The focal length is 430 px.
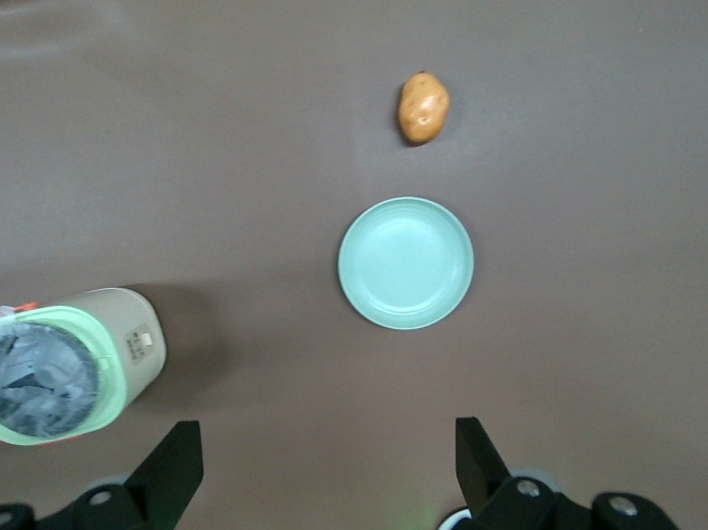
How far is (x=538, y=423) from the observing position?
700 mm

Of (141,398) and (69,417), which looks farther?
(141,398)

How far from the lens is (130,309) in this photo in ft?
1.944

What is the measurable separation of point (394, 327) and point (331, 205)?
8.14 inches

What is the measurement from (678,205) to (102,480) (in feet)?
3.346

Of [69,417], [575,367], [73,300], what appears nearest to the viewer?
[69,417]

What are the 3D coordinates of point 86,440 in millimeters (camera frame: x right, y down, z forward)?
(-435, 285, 698)

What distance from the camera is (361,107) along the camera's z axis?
62.2 cm

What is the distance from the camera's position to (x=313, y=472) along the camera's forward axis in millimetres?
711

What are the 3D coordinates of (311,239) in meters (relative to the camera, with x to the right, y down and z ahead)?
(-0.065, -0.039, 0.651)

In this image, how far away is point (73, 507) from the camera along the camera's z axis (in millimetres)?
93

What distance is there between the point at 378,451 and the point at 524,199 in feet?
1.528

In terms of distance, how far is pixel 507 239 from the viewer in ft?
2.144

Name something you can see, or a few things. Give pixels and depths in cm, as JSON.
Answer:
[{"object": "potato", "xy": [424, 108], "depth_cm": 57.5}, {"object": "pale green plate", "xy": [407, 262], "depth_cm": 65.0}]

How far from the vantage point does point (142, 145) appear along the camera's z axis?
62.8 centimetres

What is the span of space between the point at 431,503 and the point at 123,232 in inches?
26.10

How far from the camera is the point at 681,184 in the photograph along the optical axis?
64.2 centimetres

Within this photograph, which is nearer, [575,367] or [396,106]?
[396,106]
